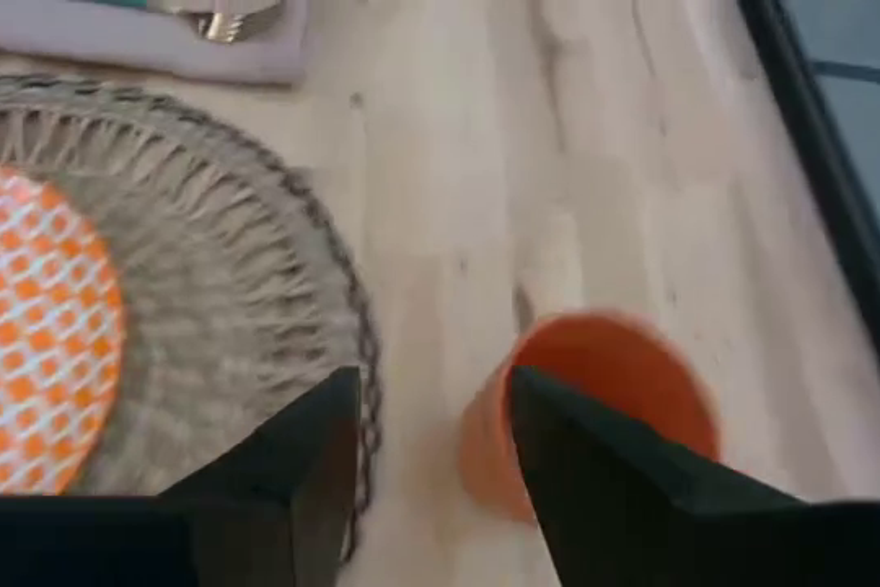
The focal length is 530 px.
**What does the arm have to do, in the gripper's frame, to bring its fingertips to the beige cloth napkin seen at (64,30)? [cm] Roughly is fine. Answer in a sentence.**
Along the gripper's own axes, the beige cloth napkin is offset from the fingertips by 21cm to the left, 10cm up and 27cm forward.

